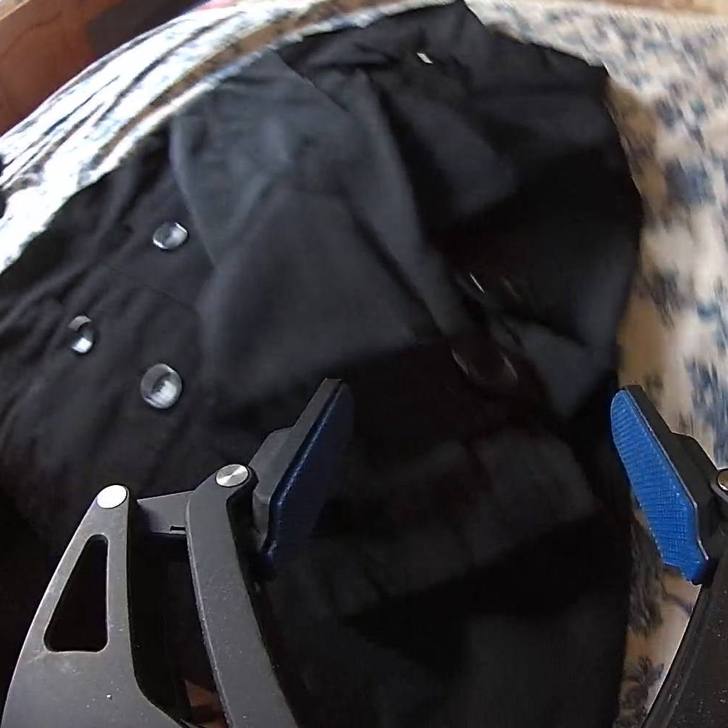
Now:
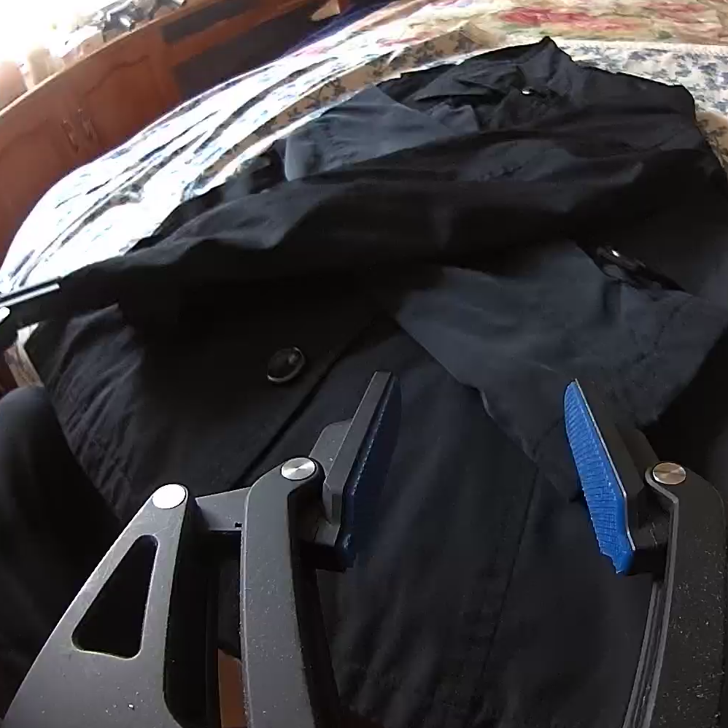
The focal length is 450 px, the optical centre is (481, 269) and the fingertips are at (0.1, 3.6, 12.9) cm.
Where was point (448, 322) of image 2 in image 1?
[336, 334]
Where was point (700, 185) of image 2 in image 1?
[597, 180]
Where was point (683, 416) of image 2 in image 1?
[564, 447]
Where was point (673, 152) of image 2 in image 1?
[579, 143]
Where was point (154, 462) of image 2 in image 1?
[60, 486]
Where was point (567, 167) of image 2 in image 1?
[464, 151]
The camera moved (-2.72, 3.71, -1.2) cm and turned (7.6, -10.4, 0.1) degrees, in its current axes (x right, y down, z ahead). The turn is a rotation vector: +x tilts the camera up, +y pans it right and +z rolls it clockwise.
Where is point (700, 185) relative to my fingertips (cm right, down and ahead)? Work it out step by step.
Match in image 1: (597, 180)
Lens distortion: too large to triangulate
Depth by eye ≈ 28.6 cm
Right of the camera ≈ 15.4 cm
Down from the camera ≈ -5.9 cm
Offset = (right, down, depth) - fingertips = (15.4, -5.9, 28.6) - (0.1, 3.6, 12.9) = (15.3, -9.5, 15.7) cm
If I closed now, would that point be between the fingertips? no
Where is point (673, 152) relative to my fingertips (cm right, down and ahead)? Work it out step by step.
Match in image 1: (579, 143)
Lens distortion: too large to triangulate
Depth by eye ≈ 29.2 cm
Right of the camera ≈ 13.7 cm
Down from the camera ≈ -8.4 cm
Offset = (right, down, depth) - fingertips = (13.7, -8.4, 29.2) - (0.1, 3.6, 12.9) = (13.6, -12.0, 16.3) cm
If I closed now, would that point be between the fingertips? no
